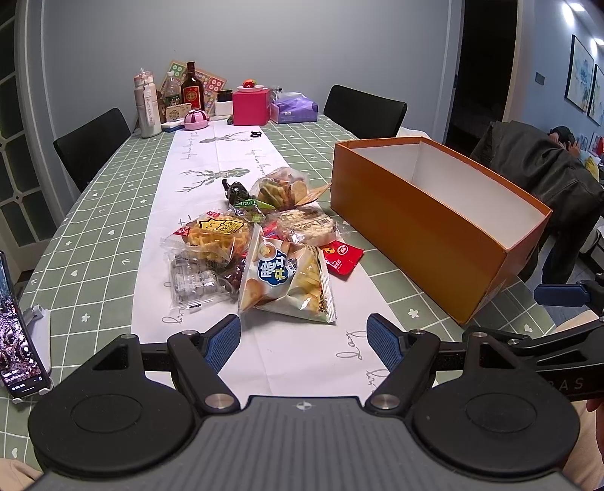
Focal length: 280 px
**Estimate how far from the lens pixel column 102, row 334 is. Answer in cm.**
26

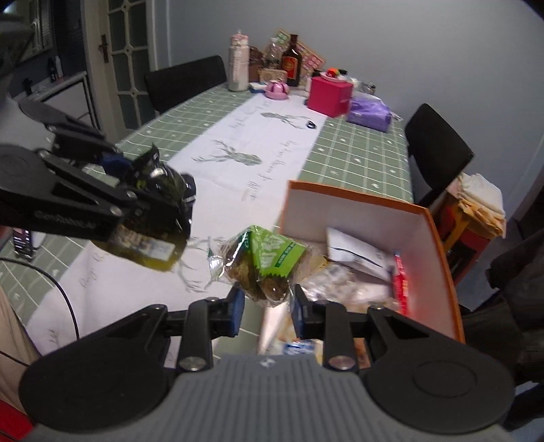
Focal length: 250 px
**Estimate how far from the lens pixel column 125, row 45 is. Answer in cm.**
122

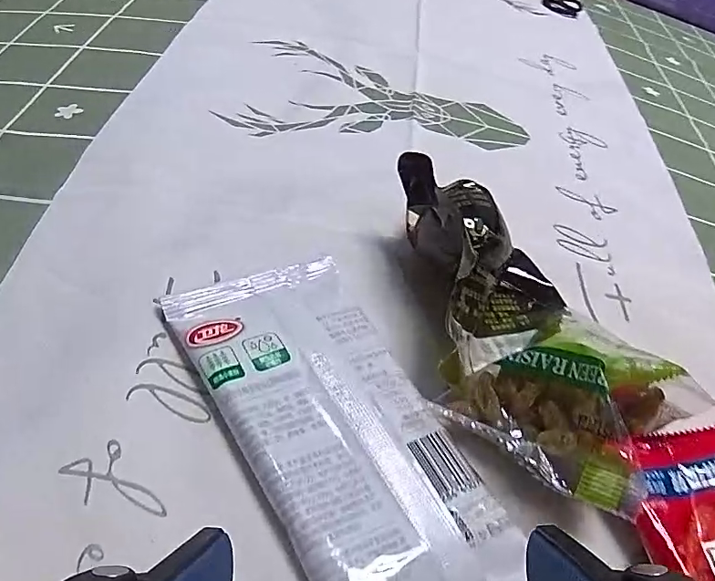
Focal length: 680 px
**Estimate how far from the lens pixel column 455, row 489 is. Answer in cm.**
18

